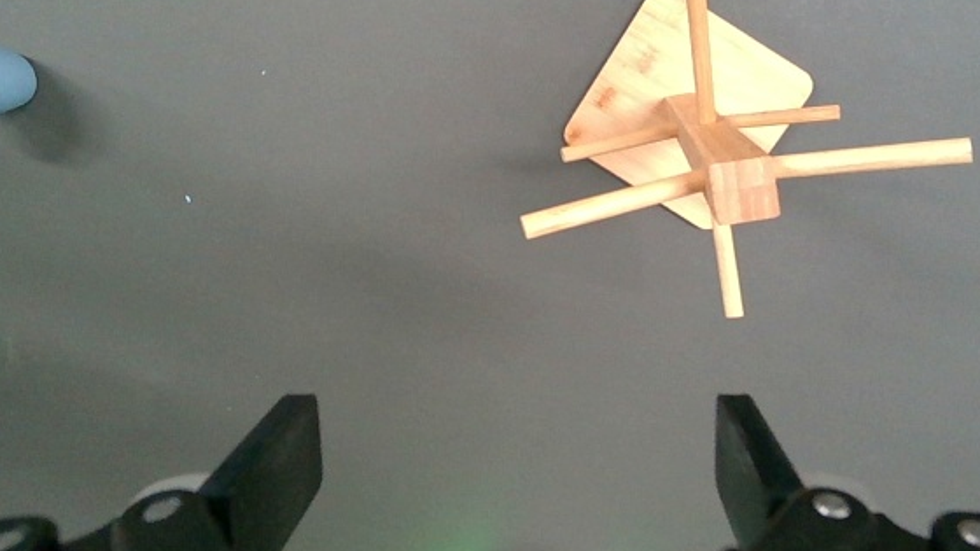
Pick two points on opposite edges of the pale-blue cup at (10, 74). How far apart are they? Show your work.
True size ≈ 5.5 cm
Edges: (10, 51), (10, 109)
Apparent size = 109 − 51 = 58 px
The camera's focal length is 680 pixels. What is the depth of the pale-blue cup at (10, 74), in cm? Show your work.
Depth = focal length × true size / apparent size = 680 × 5.5 / 58 = 64.5 cm
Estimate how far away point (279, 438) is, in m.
0.13
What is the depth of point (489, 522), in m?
0.69
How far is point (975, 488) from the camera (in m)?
0.62
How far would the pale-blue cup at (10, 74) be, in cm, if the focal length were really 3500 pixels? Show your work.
Depth = focal length × true size / apparent size = 3500 × 5.5 / 58 = 331.9 cm
